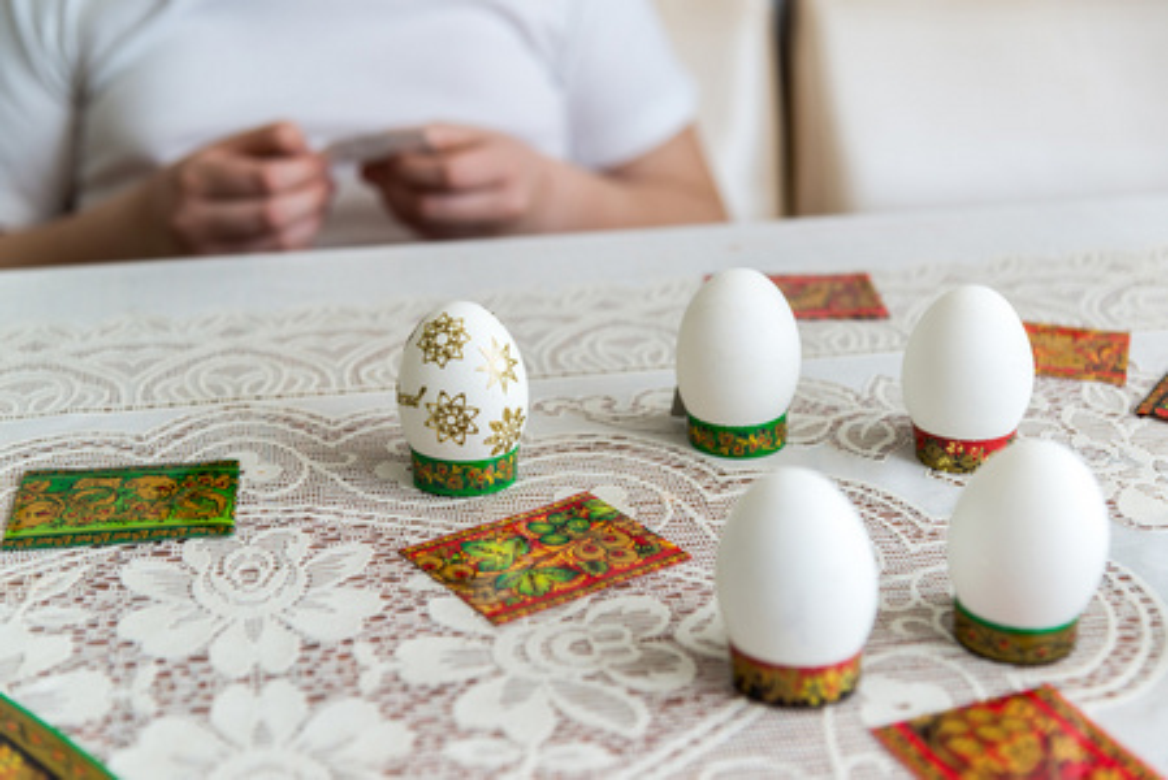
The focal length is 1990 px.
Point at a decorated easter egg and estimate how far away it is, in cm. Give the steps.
Pixel: (797, 588)
Opposite edges: (792, 469), (799, 705)
Apparent size = sqrt((799 - 792)**2 + (705 - 469)**2) = 236 px
True size ~ 5.8 cm
Distance = focal length * true size / apparent size = 1990 * 5.8 / 236 = 48.9 cm
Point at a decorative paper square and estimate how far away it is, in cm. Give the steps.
Pixel: (544, 557)
Opposite edges: (422, 570), (685, 552)
Apparent size = sqrt((685 - 422)**2 + (570 - 552)**2) = 264 px
True size ~ 7.4 cm
Distance = focal length * true size / apparent size = 1990 * 7.4 / 264 = 55.8 cm
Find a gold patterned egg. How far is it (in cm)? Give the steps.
Pixel: (461, 401)
Opposite edges: (459, 302), (466, 495)
Apparent size = sqrt((466 - 459)**2 + (495 - 302)**2) = 193 px
True size ~ 5.7 cm
Distance = focal length * true size / apparent size = 1990 * 5.7 / 193 = 58.8 cm
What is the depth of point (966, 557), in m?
0.513
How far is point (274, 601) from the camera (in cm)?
54.4
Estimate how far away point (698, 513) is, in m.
0.587
